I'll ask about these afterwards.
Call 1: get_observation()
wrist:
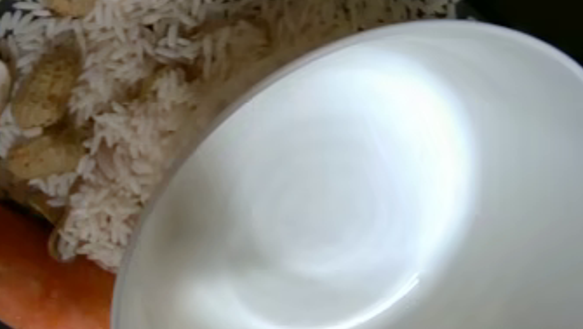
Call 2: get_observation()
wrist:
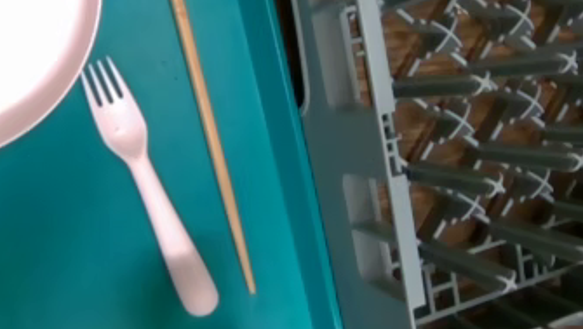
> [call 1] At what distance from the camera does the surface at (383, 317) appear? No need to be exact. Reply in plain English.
The surface at (383, 317) has a depth from the camera of 17 cm.
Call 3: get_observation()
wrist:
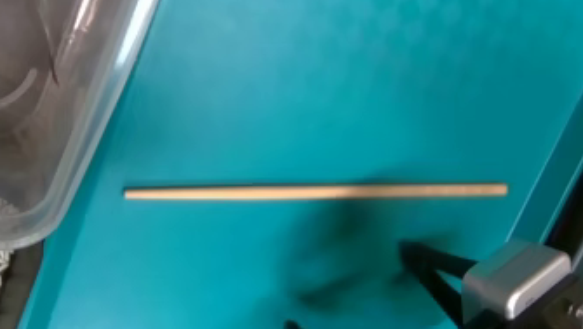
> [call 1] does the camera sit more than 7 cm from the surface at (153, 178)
yes
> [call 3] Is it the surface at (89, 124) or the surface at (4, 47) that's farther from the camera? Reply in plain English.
Depth comparison of the surface at (89, 124) and the surface at (4, 47): the farther is the surface at (4, 47).
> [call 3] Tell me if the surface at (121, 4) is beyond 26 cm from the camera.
no
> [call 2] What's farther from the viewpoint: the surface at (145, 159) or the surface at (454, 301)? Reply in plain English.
Between the surface at (454, 301) and the surface at (145, 159), the one that lies farther from the camera is the surface at (454, 301).
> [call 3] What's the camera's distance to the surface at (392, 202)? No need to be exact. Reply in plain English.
The surface at (392, 202) appears at a camera distance of 35 cm.
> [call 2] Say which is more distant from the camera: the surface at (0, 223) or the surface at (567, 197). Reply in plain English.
Depth comparison of the surface at (0, 223) and the surface at (567, 197): the farther is the surface at (567, 197).
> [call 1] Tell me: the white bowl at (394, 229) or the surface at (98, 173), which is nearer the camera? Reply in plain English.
Of the white bowl at (394, 229) and the surface at (98, 173), the one in front from the camera's view is the surface at (98, 173).
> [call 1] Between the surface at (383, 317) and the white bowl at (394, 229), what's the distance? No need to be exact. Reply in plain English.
The segment joining the surface at (383, 317) and the white bowl at (394, 229) has a length of 3 cm.
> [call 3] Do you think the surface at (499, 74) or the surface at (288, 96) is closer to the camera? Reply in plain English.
Between the surface at (499, 74) and the surface at (288, 96), the one that comes first in depth is the surface at (288, 96).
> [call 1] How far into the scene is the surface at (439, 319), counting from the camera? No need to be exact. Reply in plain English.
Seen from the camera, the surface at (439, 319) lies at a depth of 17 cm.
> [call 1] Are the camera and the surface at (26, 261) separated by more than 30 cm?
no
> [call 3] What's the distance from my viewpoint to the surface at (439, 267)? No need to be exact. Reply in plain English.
Measured from the camera, the surface at (439, 267) is 33 cm away.
